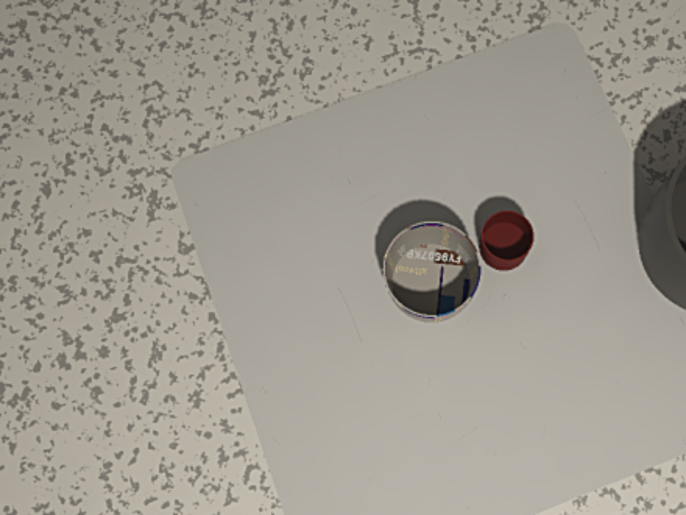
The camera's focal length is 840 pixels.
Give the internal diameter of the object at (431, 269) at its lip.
6.4 cm

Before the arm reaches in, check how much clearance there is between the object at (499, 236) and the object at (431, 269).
0.8 cm

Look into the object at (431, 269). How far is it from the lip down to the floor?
4.4 cm

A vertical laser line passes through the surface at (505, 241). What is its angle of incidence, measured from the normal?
0 deg

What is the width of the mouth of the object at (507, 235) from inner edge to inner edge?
3.4 cm

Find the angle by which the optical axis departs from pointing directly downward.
14 deg

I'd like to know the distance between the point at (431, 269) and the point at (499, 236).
5.5 cm

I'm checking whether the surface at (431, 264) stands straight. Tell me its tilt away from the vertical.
90 deg

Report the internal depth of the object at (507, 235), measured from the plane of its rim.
2.5 cm

